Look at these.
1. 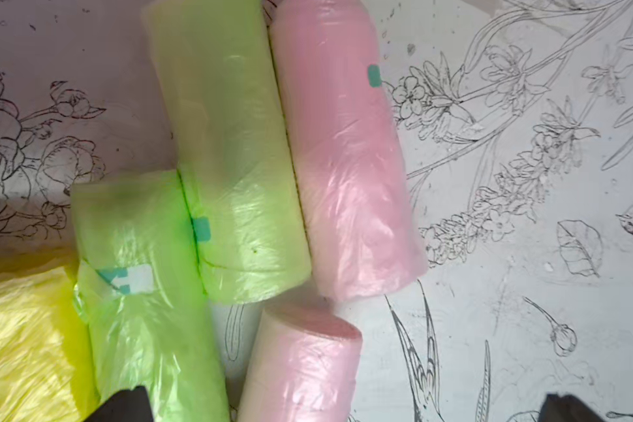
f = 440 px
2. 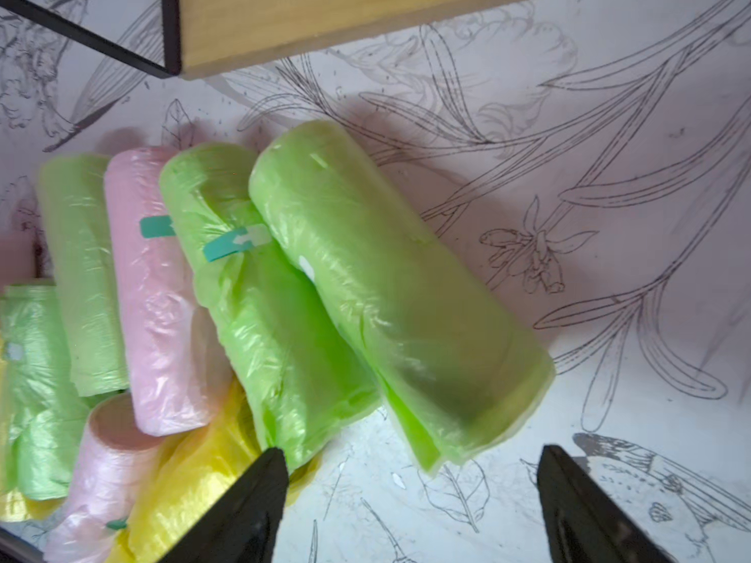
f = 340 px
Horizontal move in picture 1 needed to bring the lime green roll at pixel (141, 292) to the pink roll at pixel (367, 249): right.
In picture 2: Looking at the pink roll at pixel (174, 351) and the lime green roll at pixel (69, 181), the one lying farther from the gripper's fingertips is the lime green roll.
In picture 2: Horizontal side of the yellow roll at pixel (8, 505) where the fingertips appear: right
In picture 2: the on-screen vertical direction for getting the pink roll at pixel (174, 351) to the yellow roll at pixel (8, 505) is down
